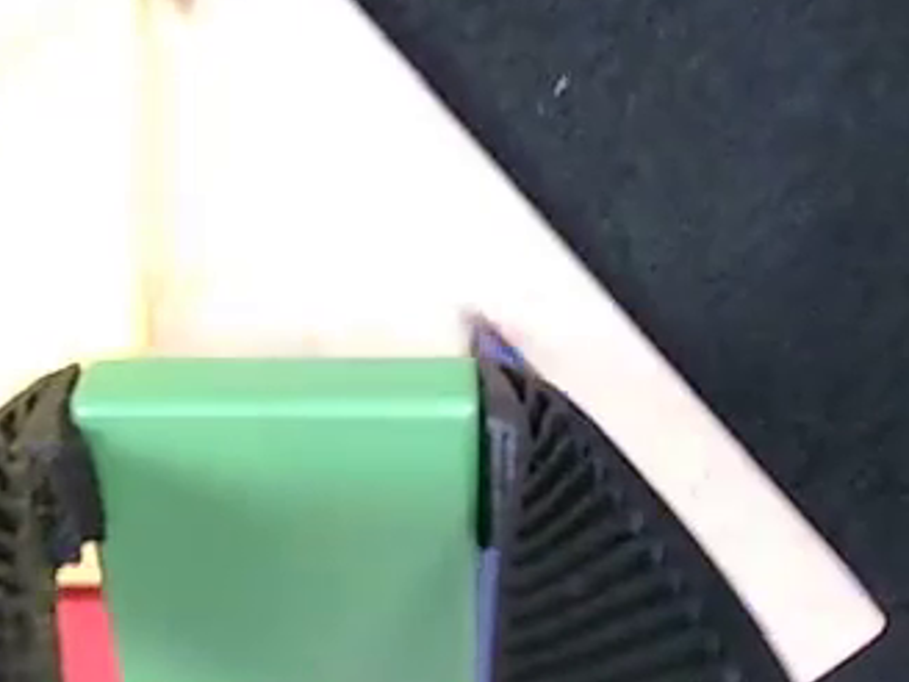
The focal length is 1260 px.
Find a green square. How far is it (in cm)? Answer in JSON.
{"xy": [286, 550], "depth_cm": 12.2}
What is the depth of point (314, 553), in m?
0.122
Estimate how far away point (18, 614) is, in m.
0.095
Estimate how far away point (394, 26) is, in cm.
13.2
